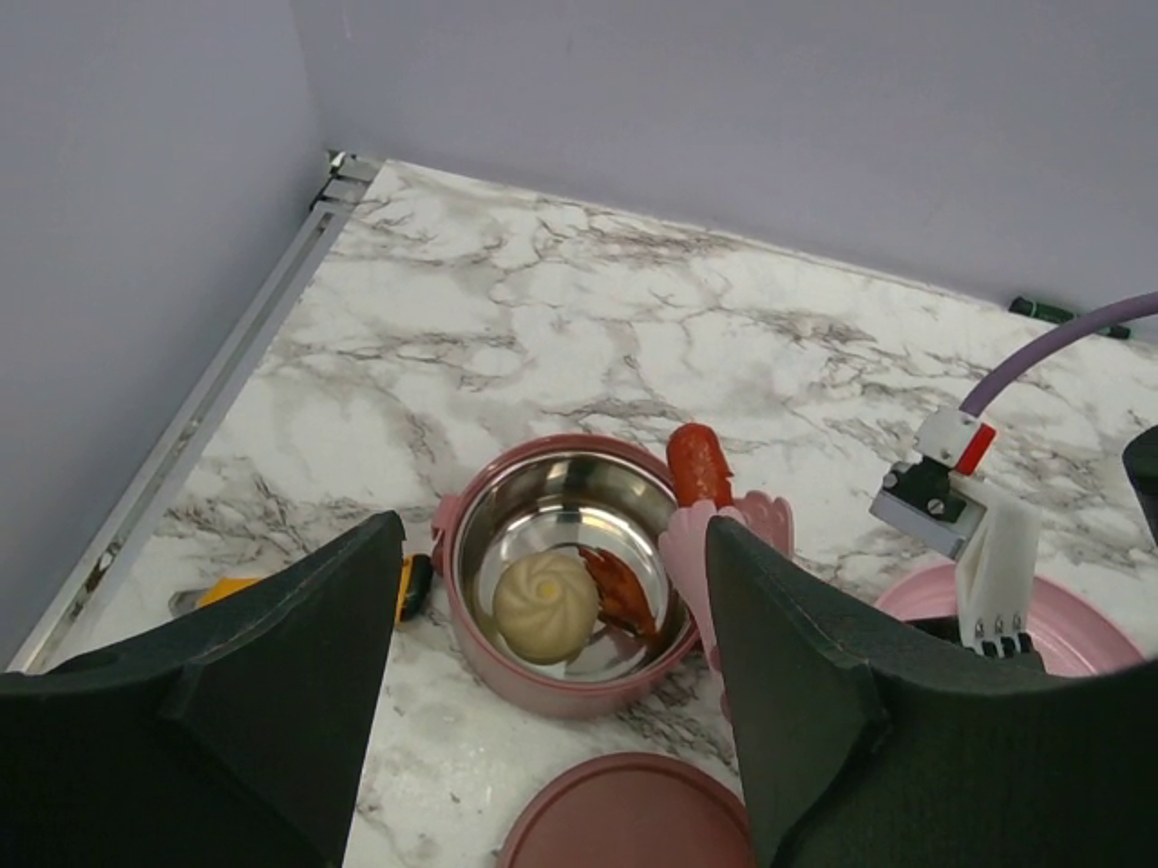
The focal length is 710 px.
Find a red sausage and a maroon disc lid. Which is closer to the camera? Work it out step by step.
Red sausage: at (697, 462), depth ≈ 32.6 cm
Maroon disc lid: at (625, 809), depth ≈ 36.3 cm
Compare the depths: 32.6 < 36.3
Answer: red sausage
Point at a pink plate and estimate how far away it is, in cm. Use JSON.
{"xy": [1079, 641], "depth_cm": 43.8}
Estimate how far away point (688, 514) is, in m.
0.315
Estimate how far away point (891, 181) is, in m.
0.549
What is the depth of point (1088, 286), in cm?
58.1
